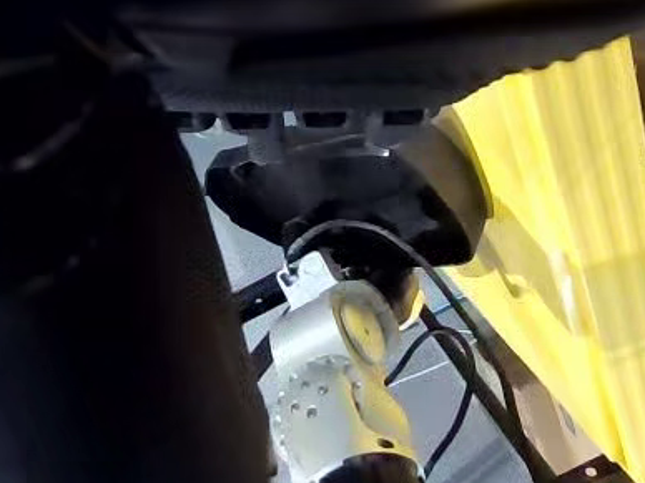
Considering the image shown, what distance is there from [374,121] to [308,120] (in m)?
0.016

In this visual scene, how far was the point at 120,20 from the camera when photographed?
5.1 cm

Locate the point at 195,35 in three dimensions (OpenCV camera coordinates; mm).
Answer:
(-14, -23, 54)

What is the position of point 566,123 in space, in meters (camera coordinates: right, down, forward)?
(0.091, -0.045, 0.205)

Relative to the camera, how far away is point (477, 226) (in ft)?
1.063

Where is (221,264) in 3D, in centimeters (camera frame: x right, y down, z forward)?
(-1.2, 0.3, 6.0)

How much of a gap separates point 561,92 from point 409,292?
6.82 inches

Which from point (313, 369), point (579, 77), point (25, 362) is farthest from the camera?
point (313, 369)

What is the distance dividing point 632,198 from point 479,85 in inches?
7.04

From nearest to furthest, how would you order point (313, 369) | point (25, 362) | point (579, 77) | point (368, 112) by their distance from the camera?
point (25, 362) → point (368, 112) → point (579, 77) → point (313, 369)

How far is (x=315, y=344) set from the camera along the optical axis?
0.956 ft

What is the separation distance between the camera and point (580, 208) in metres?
0.229

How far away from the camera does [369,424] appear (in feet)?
0.852

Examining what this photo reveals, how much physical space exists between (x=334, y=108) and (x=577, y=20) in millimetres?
31

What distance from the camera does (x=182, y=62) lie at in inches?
2.27

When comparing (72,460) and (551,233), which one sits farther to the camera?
(551,233)

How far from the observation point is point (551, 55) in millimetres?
78

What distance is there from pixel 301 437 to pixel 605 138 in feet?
0.626

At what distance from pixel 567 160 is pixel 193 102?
0.613 ft

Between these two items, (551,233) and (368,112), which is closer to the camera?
(368,112)

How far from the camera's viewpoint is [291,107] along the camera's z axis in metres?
0.070

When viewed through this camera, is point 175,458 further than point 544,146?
No

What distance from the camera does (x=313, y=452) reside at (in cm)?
25.5
